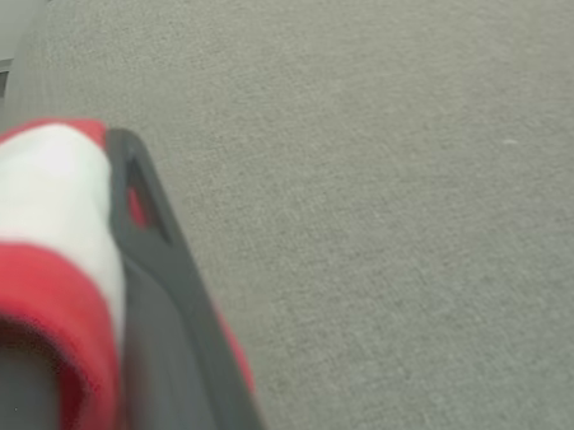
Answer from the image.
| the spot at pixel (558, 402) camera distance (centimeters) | 25.7 |
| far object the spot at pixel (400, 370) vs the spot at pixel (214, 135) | spot at pixel (214, 135) |
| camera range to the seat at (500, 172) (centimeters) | 32.3 |
